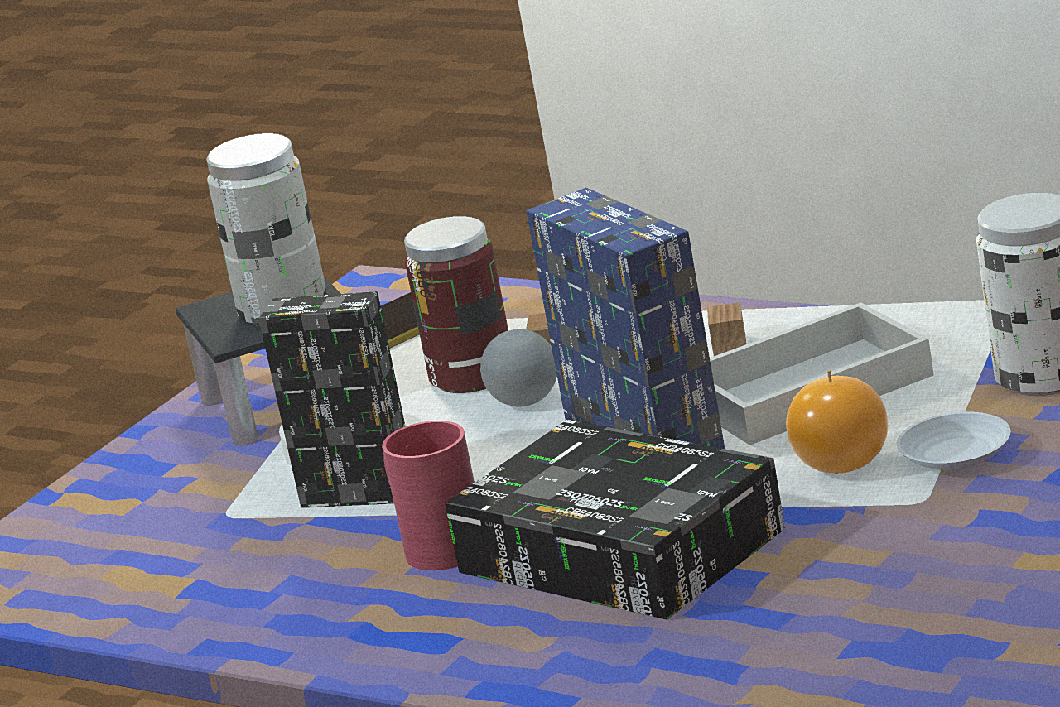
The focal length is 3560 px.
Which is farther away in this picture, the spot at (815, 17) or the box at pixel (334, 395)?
The spot at (815, 17)
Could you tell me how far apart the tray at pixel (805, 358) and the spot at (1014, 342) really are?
About 0.7 feet
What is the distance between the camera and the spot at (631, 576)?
About 8.8 feet
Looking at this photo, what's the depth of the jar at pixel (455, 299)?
About 10.1 feet
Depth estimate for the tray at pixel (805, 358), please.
About 10.0 feet
